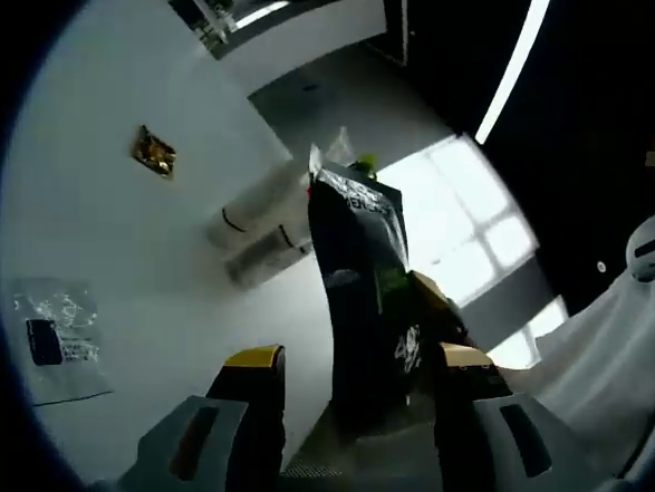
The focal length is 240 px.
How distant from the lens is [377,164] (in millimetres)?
2450

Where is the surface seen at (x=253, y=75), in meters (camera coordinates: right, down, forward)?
(-0.897, -1.924, 2.081)

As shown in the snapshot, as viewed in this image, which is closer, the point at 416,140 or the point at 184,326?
the point at 184,326

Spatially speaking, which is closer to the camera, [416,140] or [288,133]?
[416,140]

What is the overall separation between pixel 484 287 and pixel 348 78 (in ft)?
10.239

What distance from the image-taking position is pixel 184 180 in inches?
9.60

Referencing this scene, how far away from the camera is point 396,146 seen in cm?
242.6

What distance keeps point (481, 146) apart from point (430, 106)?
0.820 meters

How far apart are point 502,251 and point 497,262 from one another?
0.469 ft

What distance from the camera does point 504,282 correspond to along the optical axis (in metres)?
1.932

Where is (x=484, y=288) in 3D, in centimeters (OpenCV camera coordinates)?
(160.5, 44.1, 201.4)

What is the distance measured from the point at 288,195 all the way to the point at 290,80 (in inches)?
137.24

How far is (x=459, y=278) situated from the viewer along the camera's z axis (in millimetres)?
2109

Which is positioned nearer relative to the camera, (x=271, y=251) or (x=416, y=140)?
(x=271, y=251)

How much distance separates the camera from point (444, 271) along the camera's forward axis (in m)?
2.164

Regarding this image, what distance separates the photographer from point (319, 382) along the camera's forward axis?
0.283 m

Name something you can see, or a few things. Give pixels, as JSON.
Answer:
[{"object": "dark pouch", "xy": [365, 296]}, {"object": "tubes", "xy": [257, 234]}]

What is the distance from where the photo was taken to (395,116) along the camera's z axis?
97.13 inches
